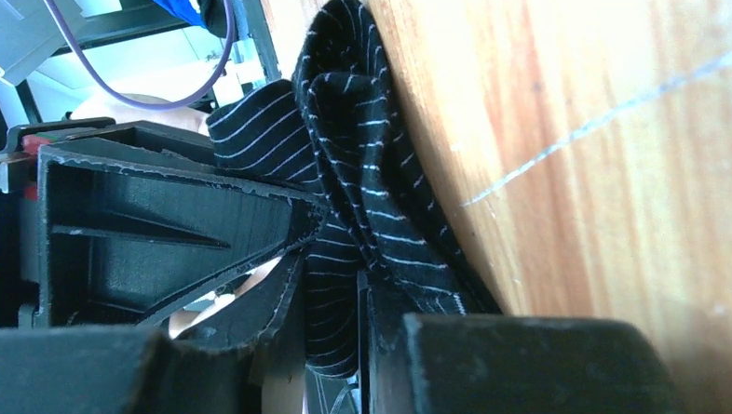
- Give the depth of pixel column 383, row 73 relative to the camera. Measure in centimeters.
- 8.9cm
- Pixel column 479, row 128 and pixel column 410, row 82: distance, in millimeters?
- 24mm
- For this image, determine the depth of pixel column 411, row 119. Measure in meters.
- 0.086m
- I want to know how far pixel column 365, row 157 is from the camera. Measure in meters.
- 0.091m
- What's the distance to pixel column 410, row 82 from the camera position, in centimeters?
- 8.1cm
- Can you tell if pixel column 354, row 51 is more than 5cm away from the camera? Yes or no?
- yes
